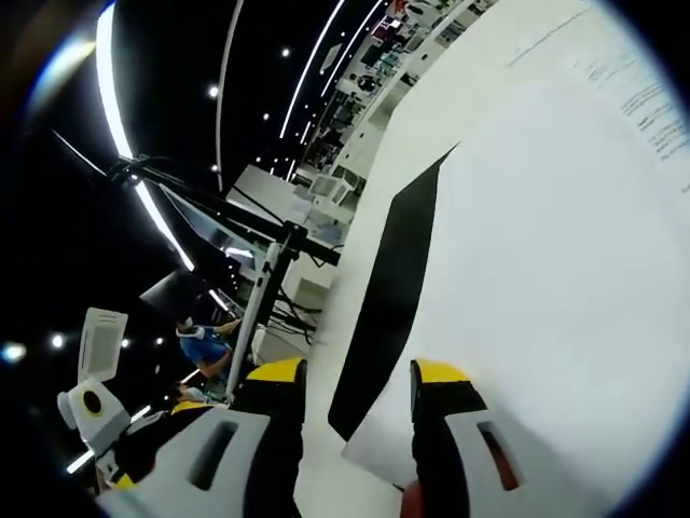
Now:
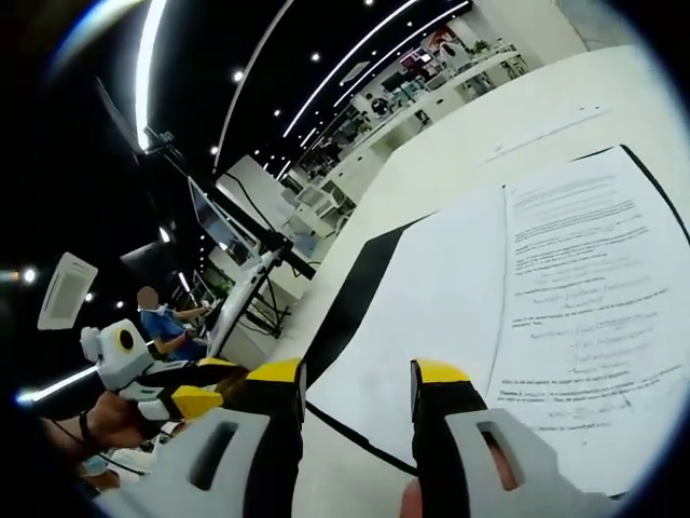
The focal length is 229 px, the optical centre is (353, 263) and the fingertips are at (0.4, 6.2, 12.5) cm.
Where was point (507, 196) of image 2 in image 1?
[567, 75]
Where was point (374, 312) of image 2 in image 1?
[432, 284]
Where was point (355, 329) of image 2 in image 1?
[413, 315]
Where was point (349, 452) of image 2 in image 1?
out of view
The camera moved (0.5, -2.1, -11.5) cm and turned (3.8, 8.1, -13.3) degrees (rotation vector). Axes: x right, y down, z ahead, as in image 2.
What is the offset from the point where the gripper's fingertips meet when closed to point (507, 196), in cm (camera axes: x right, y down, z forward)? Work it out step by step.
Same point in image 1: (567, 75)
Lens distortion: too large to triangulate
Estimated depth ~ 21.3 cm
Right of the camera ~ 17.8 cm
Down from the camera ~ -7.8 cm
From the fingertips = (right, down, depth) - fingertips = (17.8, -7.8, 21.3) - (0.4, 6.2, 12.5) = (17.4, -14.0, 8.8) cm
Is that point where the fingertips would close? no
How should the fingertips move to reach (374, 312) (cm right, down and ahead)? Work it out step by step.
Same point in image 1: (432, 284)
Lens distortion: too large to triangulate
Estimated depth ~ 28.4 cm
Right of the camera = (x - centre x) * depth / focal length = (374 - 353) * 28.4 / 229 = 2.6 cm
Down from the camera = (y - centre y) * depth / focal length = (312 - 263) * 28.4 / 229 = 6.1 cm
From the fingertips = (right, down, depth) - fingertips = (2.6, 6.1, 28.4) - (0.4, 6.2, 12.5) = (2.2, -0.1, 15.9) cm
Is that point where the fingertips would close? no
